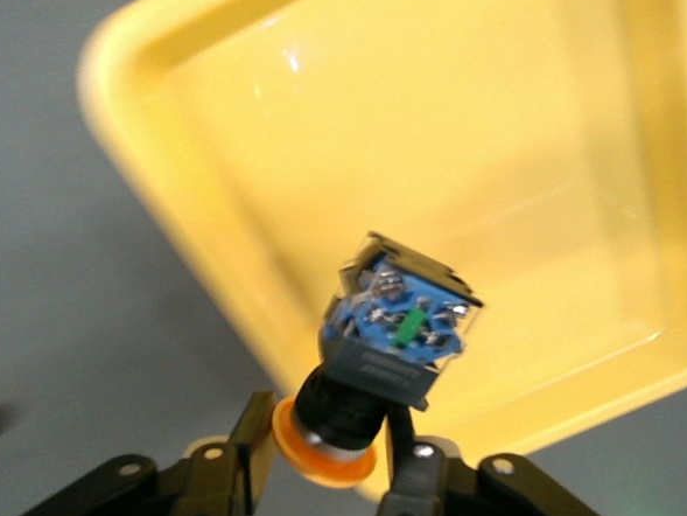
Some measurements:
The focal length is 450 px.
- depth of the yellow-capped button at <384, 344>: 12.4 cm
- the tray at <520, 145> camera depth: 24.5 cm
- deeper object, the spot at <156, 502> vs the spot at <322, 215>: the spot at <322, 215>
- the spot at <497, 300> depth (from camera): 28.4 cm
- camera depth of the spot at <50, 337>: 26.6 cm
- the spot at <72, 425> camera depth: 29.2 cm
- sensor-to-spot at <386, 229> distance: 25.8 cm
